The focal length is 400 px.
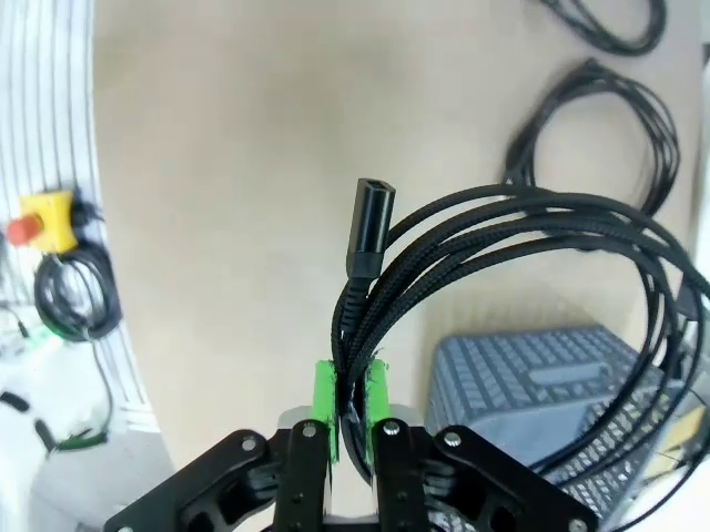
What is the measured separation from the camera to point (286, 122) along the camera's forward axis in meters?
0.289

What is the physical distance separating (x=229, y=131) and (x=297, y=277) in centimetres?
13.4

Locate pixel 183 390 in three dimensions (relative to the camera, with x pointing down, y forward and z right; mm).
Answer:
(119, 377, -177)

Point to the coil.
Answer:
(533, 255)

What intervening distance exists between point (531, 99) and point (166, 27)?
0.993ft

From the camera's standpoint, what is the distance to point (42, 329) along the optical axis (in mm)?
466

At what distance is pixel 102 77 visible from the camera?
26.3 centimetres

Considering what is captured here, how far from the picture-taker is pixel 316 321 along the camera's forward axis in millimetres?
352

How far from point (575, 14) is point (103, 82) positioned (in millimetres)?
407

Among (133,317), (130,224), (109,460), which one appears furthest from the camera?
(109,460)

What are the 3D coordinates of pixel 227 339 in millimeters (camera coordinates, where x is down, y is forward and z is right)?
(59, 357, -118)

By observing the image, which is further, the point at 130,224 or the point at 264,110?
the point at 130,224

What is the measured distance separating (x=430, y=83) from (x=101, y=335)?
497 millimetres

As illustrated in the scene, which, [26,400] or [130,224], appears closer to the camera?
[130,224]

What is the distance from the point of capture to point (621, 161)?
0.999ft

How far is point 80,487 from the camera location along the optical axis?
128.1 centimetres

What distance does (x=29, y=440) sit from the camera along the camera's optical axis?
36.9 cm

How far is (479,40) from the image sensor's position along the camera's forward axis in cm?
26.8
